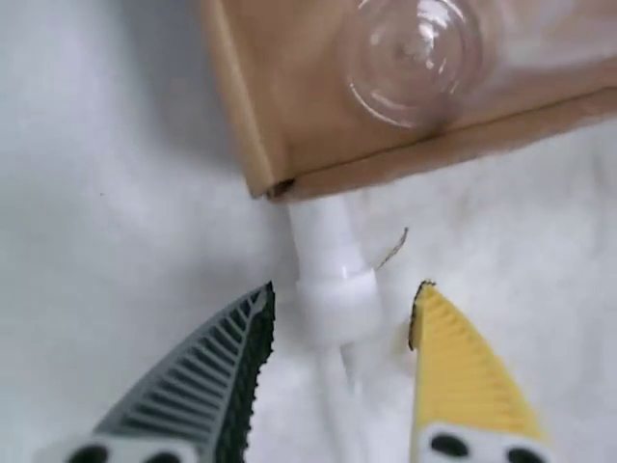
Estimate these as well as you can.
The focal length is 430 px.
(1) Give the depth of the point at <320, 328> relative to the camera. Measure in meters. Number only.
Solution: 0.13
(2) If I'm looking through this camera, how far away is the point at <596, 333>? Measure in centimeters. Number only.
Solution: 14
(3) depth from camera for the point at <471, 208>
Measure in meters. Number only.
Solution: 0.13
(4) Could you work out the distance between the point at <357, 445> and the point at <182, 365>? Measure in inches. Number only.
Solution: 3
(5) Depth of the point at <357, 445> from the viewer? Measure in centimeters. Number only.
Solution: 14
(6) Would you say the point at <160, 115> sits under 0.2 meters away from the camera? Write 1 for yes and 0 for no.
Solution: 1
